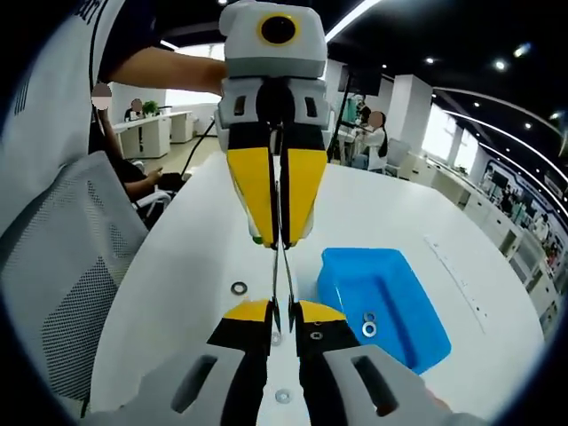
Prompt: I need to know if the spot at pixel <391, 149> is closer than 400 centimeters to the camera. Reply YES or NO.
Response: YES

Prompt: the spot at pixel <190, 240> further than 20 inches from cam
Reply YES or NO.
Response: NO

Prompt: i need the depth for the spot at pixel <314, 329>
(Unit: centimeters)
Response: Around 7.5 centimeters.

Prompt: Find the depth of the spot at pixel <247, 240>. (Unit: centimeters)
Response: About 28.3 centimeters from the camera.

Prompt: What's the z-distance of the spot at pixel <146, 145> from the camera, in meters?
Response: Its depth is about 2.451 meters.

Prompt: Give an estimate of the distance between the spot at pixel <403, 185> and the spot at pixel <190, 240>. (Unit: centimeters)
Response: About 81.6 centimeters, straight-line.

